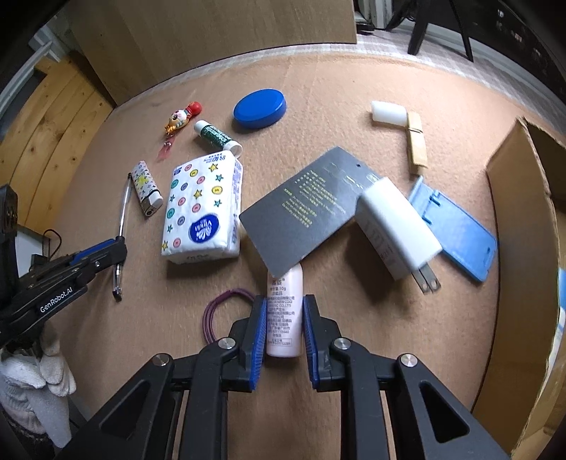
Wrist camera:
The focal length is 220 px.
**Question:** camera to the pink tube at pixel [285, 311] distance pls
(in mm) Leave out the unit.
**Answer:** 107

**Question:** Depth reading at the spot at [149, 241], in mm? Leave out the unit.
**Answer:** 172

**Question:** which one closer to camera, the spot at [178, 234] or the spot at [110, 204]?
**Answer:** spot at [178, 234]

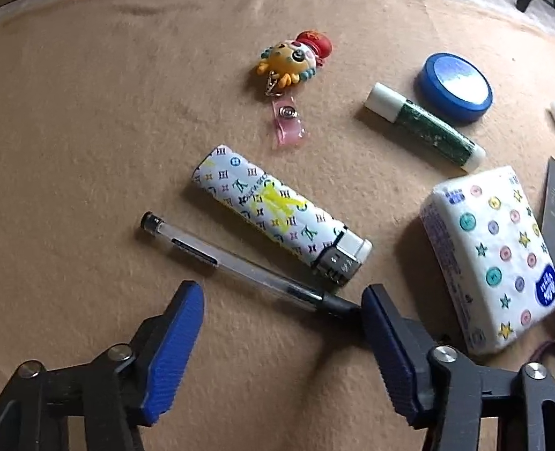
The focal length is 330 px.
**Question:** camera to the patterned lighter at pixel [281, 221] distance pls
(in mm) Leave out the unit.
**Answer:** 133

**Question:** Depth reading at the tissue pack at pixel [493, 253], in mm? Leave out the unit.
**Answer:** 113

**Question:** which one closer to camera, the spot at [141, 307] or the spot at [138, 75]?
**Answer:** spot at [141, 307]

